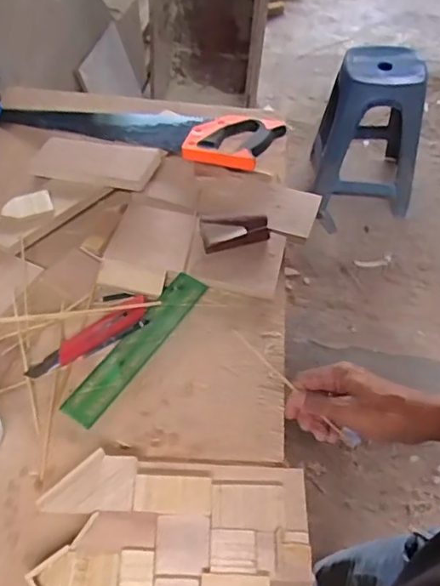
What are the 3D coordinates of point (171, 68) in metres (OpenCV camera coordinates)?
(-0.204, -0.933, 2.395)

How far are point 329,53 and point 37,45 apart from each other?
1.63m

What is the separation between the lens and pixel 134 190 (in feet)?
2.81

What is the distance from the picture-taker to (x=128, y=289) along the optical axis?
0.76m

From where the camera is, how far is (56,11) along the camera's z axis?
160.8cm

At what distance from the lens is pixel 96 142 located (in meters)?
0.94

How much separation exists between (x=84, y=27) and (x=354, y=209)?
3.524 feet

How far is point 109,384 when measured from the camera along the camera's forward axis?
2.204 ft

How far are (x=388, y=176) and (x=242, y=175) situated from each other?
4.983 ft

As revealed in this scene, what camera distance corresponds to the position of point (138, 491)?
0.57 m

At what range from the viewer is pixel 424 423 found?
491mm

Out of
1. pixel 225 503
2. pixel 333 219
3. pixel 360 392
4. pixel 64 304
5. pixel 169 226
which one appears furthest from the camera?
pixel 333 219

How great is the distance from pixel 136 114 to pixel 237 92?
161.1 cm

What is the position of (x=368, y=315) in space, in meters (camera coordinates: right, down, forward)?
(0.464, 0.071, 1.779)

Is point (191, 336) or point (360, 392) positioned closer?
point (360, 392)

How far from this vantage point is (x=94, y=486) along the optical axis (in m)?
0.57

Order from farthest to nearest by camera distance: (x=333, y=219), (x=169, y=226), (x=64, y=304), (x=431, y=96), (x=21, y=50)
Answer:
(x=431, y=96) > (x=333, y=219) > (x=21, y=50) > (x=169, y=226) > (x=64, y=304)

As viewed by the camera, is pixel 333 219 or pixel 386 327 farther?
pixel 333 219

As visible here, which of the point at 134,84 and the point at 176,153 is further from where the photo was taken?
the point at 134,84

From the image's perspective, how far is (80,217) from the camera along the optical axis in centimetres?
83.9

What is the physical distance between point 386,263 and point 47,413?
1.50m

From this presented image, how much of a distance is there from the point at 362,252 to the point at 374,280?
146mm

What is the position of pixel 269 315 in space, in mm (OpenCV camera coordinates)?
(67, 31, 768)
